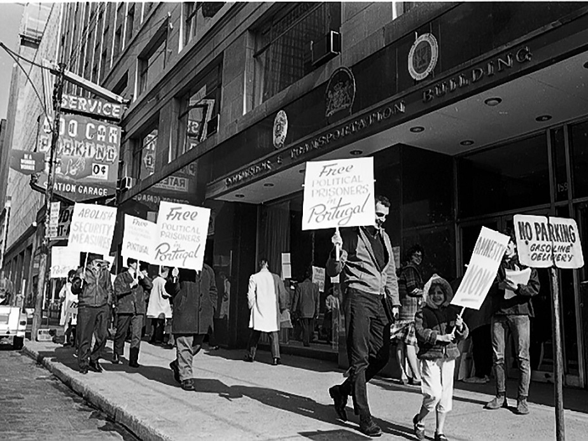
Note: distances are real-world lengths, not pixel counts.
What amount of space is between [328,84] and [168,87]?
31.2 ft

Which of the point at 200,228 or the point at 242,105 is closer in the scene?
the point at 200,228

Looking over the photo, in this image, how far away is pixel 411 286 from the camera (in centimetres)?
741

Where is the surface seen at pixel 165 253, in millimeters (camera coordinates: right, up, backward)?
(-1662, -427, -7351)

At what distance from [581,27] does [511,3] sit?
3.20ft

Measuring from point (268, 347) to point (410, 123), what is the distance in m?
7.35

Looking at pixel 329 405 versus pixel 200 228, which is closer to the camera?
pixel 329 405

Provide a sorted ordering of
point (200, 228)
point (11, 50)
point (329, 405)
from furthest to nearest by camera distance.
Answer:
point (200, 228) > point (329, 405) > point (11, 50)

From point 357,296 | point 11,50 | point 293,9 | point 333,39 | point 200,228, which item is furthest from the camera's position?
point 293,9

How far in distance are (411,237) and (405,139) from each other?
1.46 metres

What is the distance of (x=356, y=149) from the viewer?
29.8 ft

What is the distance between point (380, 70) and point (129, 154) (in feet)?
50.6

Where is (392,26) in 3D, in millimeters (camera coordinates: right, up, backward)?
(1404, 2770, -8080)

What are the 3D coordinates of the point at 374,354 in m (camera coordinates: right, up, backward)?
(0.75, -1.25, -5.29)

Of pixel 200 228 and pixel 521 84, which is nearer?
pixel 521 84

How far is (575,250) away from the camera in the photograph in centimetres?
414

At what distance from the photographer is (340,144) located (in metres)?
8.72

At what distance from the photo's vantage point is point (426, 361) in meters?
4.81

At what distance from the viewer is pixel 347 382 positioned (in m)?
5.38

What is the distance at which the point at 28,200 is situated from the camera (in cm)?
4782

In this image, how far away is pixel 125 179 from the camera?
21.0 metres

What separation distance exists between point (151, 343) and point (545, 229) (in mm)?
12861

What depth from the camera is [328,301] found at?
1131cm
